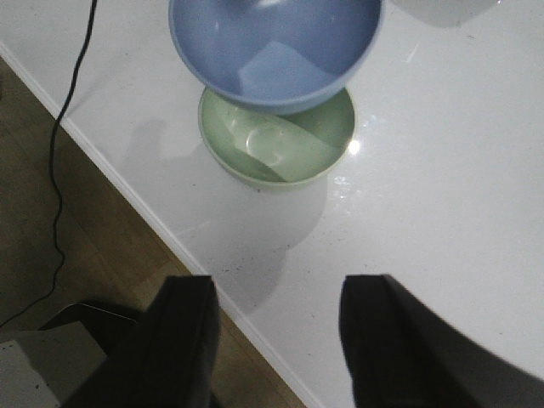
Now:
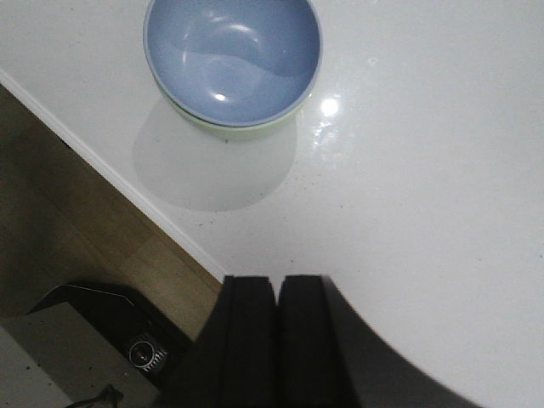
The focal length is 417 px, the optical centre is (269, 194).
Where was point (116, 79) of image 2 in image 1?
[161, 123]
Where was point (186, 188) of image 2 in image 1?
[216, 233]
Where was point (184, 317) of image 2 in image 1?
hidden
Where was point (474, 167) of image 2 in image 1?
[499, 238]
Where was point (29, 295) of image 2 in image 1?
[43, 309]
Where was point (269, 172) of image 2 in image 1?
[297, 224]
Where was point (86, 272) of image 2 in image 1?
[100, 292]
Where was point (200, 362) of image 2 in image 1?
on the gripper
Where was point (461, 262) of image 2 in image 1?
[481, 334]
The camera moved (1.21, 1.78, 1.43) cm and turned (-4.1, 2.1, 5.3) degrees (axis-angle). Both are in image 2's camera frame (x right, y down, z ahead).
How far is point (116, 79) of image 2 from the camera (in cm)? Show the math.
Same point in image 1: (161, 123)
Lens distortion: small
Without the rotation = (161, 123) rotated by (4.1, -2.1, -5.3) degrees = (135, 102)
Parallax in y = 102 - 79 = 23 px
Pixels from centre = 102 - 194 = -92 px
Depth = (focal length * move down - pixels from centre * move ahead) / parallax = (417 * 1.78 - (-92) * 1.43) / 23 = (742.26 - (-131.56)) / 23 = 873.82 / 23 = 38.0 cm
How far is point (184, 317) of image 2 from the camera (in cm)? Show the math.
Same point in image 1: hidden, so can't triangulate
Depth by eye: about 103.4 cm
